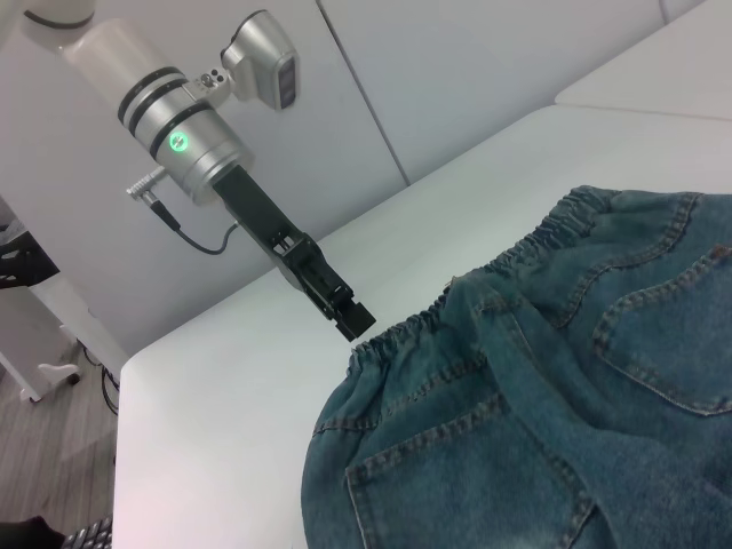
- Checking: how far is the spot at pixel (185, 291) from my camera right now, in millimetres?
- approx. 793 mm
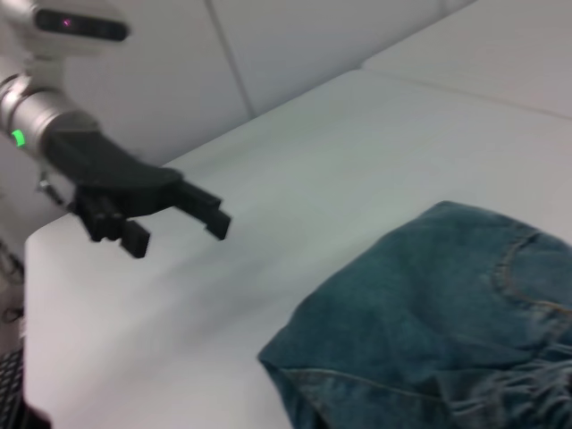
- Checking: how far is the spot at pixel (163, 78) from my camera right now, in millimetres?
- approx. 791 mm
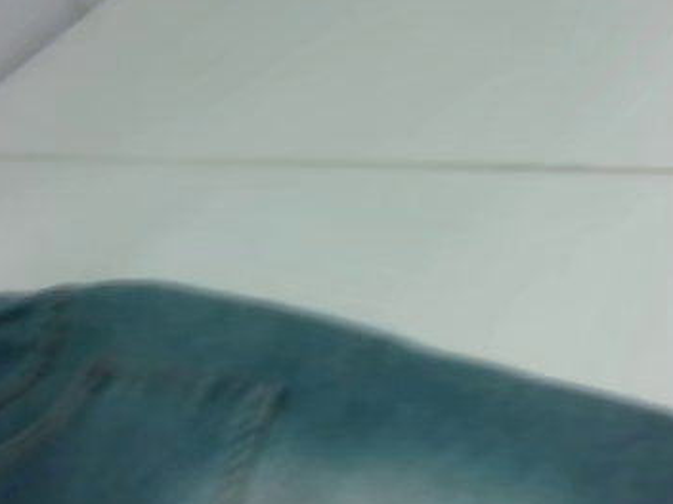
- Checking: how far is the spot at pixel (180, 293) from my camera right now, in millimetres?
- approx. 468 mm
